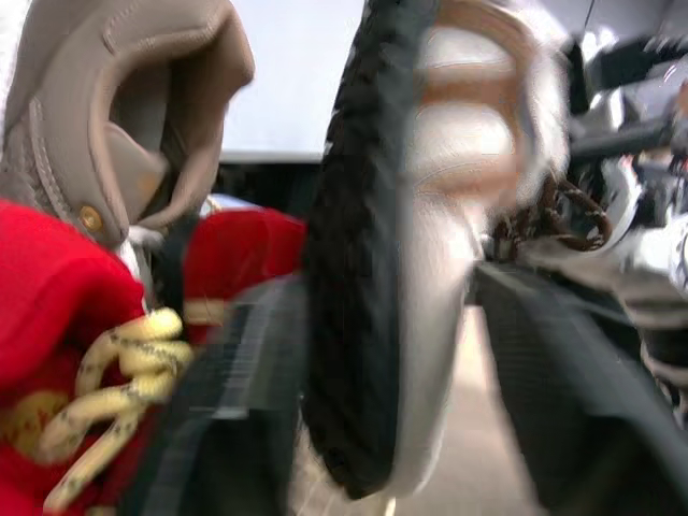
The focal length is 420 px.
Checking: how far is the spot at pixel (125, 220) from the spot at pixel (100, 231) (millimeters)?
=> ~8 mm
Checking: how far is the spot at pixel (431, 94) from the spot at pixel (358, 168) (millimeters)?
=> ~27 mm
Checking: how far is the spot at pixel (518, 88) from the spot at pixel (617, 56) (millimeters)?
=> ~110 mm
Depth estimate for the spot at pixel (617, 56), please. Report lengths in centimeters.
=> ~18.2 cm
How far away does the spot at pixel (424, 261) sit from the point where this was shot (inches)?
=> ~3.7 in
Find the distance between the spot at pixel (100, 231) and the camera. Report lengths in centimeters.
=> ~13.8 cm
